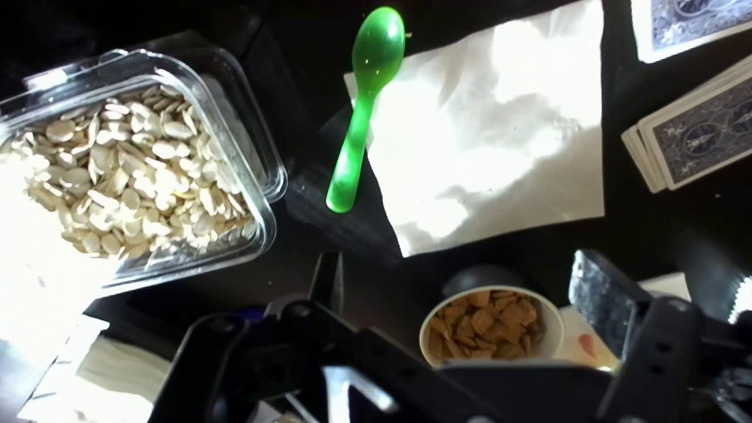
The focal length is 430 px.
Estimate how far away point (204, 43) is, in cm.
29.4
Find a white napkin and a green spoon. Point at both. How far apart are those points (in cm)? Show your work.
White napkin: at (499, 136), depth ≈ 31.5 cm
Green spoon: at (363, 103), depth ≈ 30.0 cm
Gap across the image ≈ 10.1 cm
Depth gap = 31.5 − 30.0 = 1.5 cm
Total distance = √(gap across the image² + depth gap²) = √(10.1² + 1.5²) = 10.2 cm
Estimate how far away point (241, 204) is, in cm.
30.5
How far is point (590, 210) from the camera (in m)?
0.34
